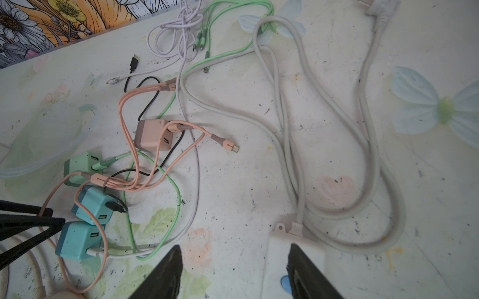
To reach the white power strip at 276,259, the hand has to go right.
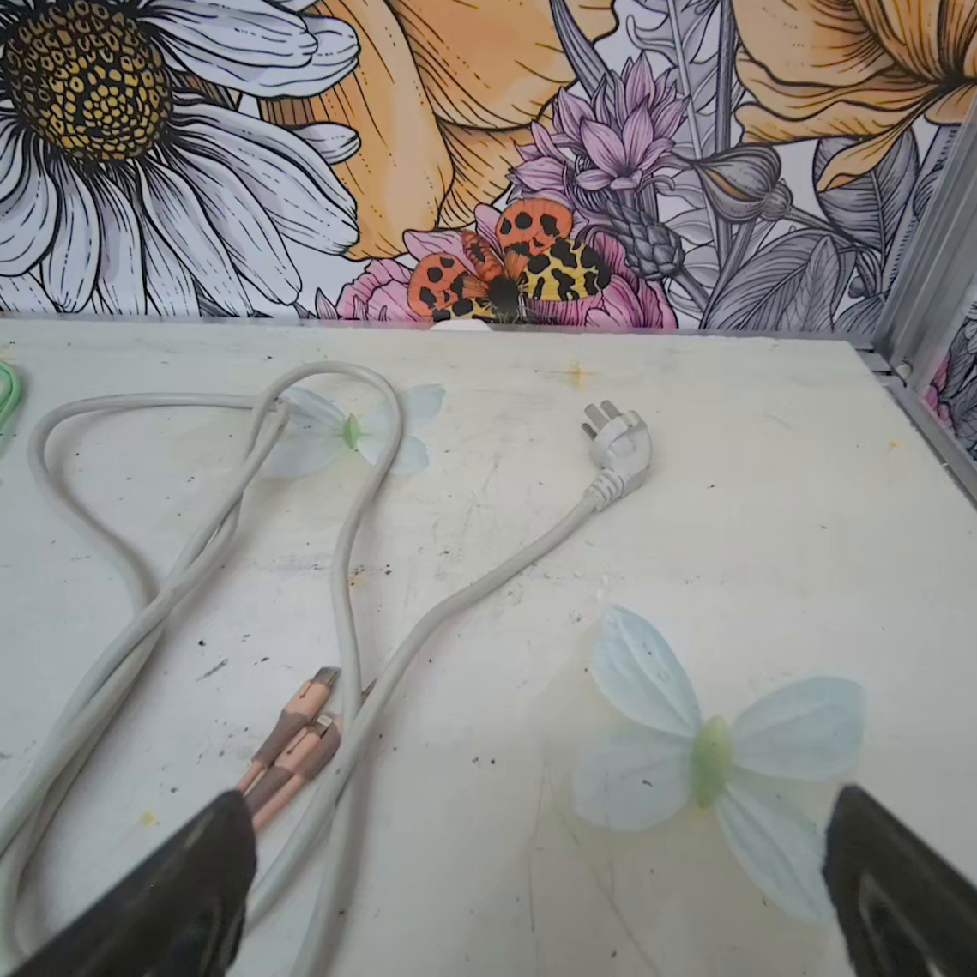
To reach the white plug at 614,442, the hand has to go right.
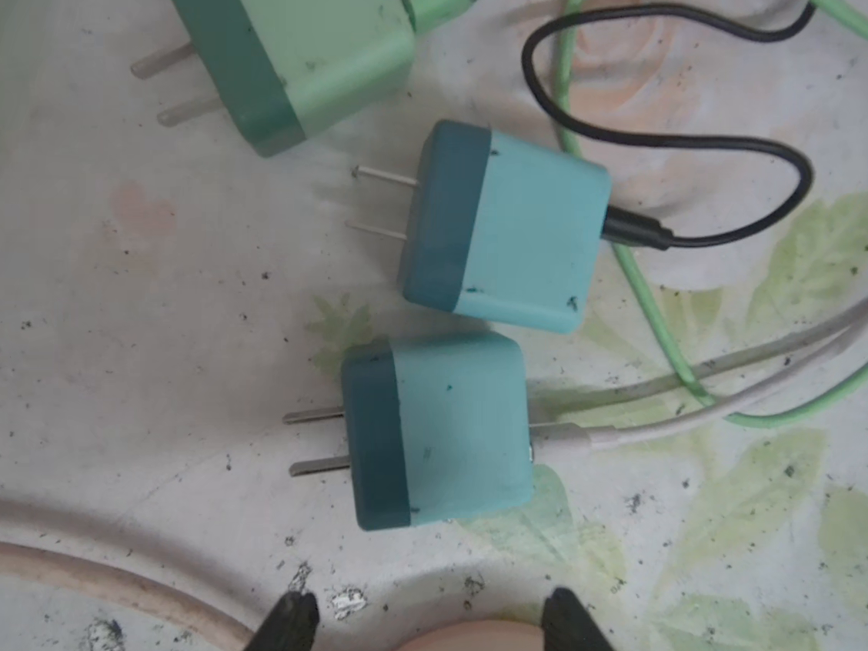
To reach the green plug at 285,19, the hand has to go left.
